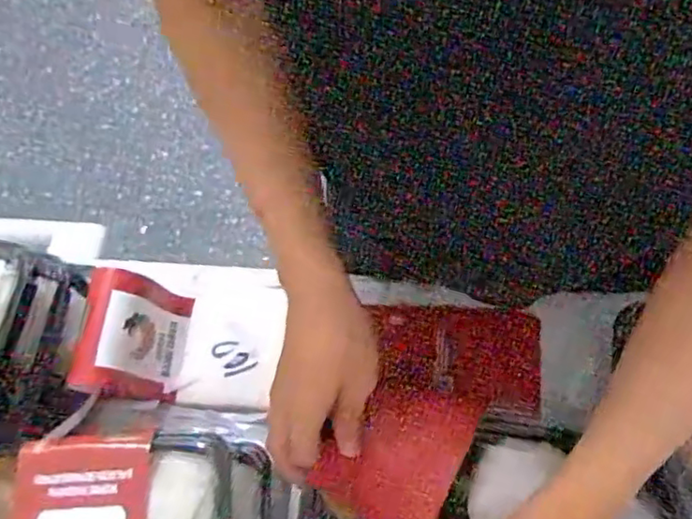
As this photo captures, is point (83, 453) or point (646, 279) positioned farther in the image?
point (83, 453)

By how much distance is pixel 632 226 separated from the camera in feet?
1.20

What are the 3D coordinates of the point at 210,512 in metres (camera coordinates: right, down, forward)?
(-0.102, 0.193, 0.478)

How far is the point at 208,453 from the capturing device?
498 mm

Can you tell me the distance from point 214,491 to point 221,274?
223 millimetres

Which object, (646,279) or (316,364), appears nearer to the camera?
(646,279)

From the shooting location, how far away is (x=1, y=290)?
512mm

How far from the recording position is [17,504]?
472 mm

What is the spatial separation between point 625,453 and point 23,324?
46.4 cm

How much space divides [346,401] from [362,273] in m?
0.10

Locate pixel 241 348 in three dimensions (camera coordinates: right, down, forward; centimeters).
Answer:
(-9.6, 8.4, 59.3)

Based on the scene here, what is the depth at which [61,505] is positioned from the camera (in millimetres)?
472

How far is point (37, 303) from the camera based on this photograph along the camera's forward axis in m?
0.55

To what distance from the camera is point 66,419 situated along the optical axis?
549 mm

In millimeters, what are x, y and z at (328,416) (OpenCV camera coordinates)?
(-12, 117, 462)

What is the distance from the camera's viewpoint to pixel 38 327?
0.54 meters

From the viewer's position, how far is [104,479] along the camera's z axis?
1.561 ft

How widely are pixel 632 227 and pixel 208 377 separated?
0.39m

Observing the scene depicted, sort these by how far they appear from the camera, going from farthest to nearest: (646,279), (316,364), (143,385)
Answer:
(143,385)
(316,364)
(646,279)

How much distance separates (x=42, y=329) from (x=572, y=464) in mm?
432

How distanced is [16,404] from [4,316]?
7.1 centimetres

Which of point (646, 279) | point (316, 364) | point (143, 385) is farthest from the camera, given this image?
point (143, 385)

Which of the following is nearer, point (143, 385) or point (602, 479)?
point (602, 479)
